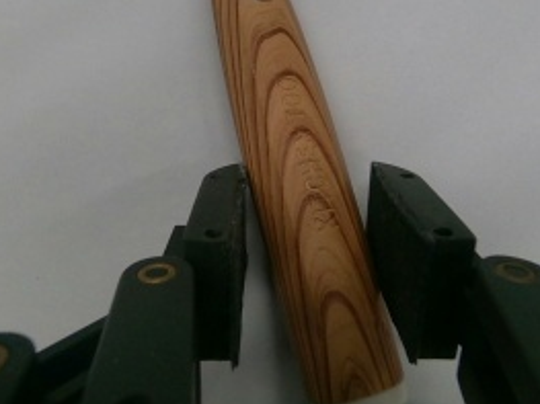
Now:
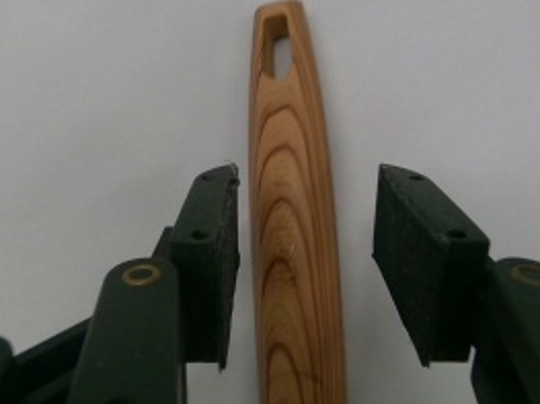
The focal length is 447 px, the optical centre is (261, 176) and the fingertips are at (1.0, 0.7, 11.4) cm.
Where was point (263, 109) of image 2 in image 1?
[252, 37]
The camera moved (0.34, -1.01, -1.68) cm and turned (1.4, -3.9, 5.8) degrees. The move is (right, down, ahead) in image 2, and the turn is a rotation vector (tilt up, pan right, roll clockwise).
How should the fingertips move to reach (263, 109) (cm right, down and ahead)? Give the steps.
Match in image 1: (252, 37)
Lens distortion: small
Without the rotation = (252, 37) rotated by (-1.4, 3.9, -5.8) degrees = (269, 49)
Shift in y = 49 - 109 = -60 px
Pixels from centre = 49 - 176 = -127 px
Depth = (focal length · move down - pixels from centre · move ahead) / shift = (447 · (-1.01) - (-127) · (-1.68)) / (-60) = (-451.47 - 213.36) / (-60) = -664.83 / (-60) = 11.1 cm
Right of the camera = (x - centre x) · depth / focal length = (263 - 261) · 11.1 / 447 = 0.0 cm
Down from the camera = (y - centre y) · depth / focal length = (109 - 176) · 11.1 / 447 = -1.7 cm
Offset = (right, down, depth) - fingertips = (0.0, -1.7, 11.1) - (1.0, 0.7, 11.4) = (-1.0, -2.4, -0.3) cm
Between the fingers? no
